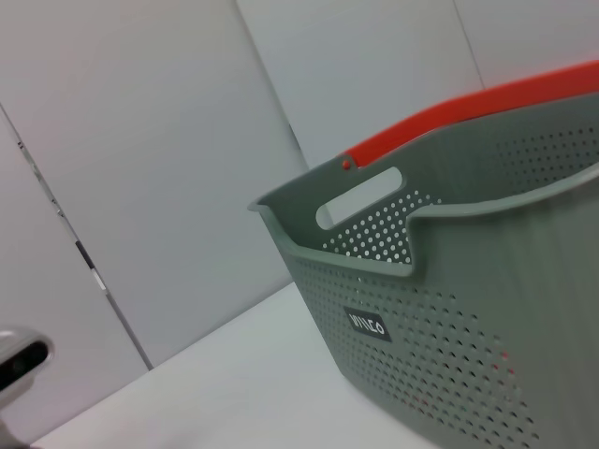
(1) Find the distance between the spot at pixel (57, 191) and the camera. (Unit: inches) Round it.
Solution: 31
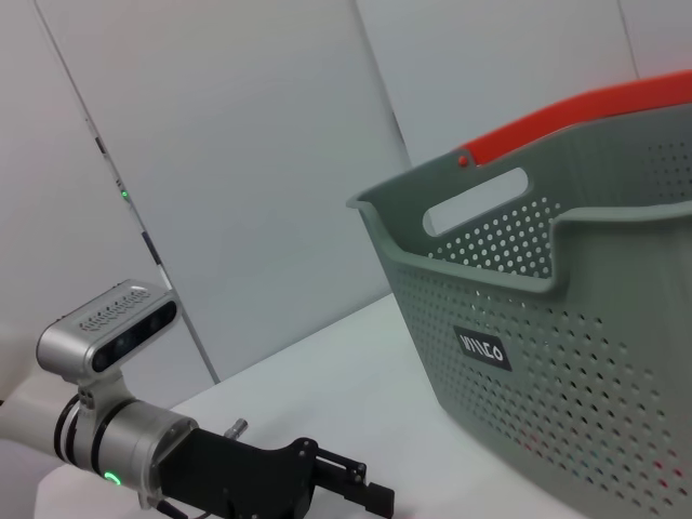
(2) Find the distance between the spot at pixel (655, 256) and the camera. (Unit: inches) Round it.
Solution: 10
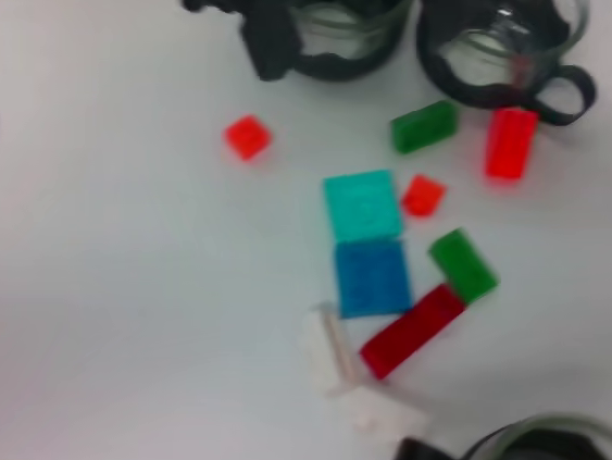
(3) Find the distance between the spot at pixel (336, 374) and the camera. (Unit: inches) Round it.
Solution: 11
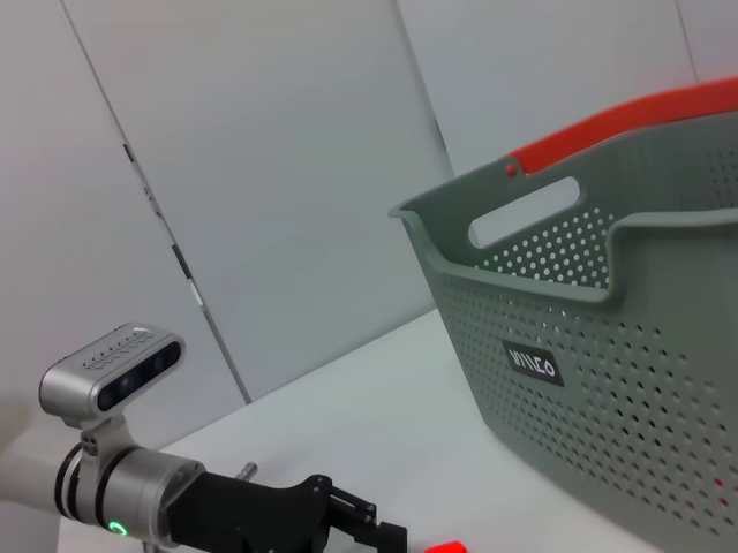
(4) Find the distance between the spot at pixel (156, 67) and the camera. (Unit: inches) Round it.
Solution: 32
